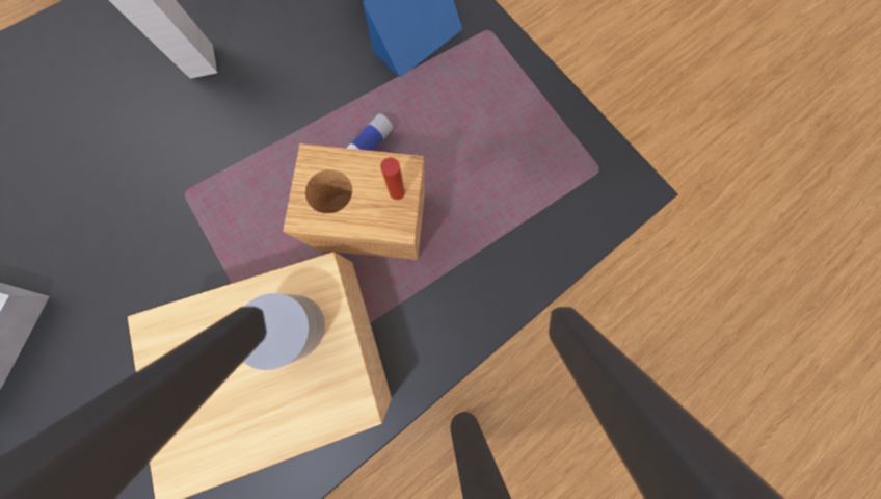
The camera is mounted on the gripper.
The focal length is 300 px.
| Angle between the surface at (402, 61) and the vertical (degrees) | 39 degrees |
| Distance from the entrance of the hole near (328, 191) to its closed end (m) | 0.051 m |
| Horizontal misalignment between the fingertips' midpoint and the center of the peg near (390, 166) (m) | 0.095 m |
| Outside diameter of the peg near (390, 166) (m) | 0.013 m |
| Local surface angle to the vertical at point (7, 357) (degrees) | 0 degrees |
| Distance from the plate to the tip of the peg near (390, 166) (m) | 0.045 m |
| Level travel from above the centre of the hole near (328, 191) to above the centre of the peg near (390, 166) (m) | 0.053 m |
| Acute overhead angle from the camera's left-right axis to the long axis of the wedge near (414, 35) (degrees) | 44 degrees |
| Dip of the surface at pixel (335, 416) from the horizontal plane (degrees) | 0 degrees |
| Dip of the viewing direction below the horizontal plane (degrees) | 79 degrees |
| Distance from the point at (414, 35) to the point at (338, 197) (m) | 0.206 m |
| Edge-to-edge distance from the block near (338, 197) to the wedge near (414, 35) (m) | 0.136 m |
